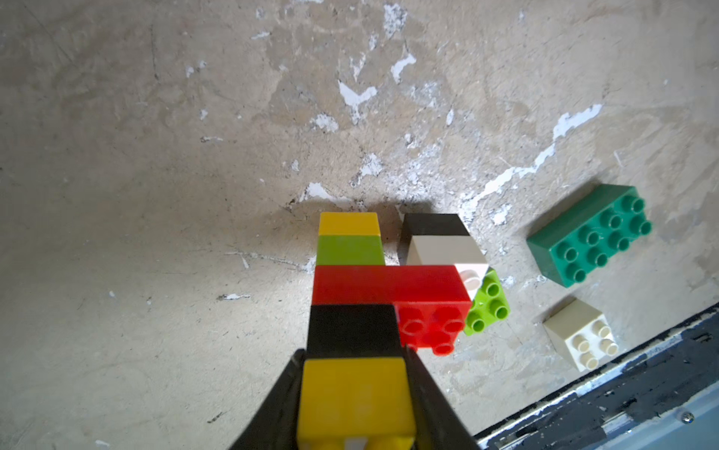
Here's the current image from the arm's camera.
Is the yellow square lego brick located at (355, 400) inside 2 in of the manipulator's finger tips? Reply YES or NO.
YES
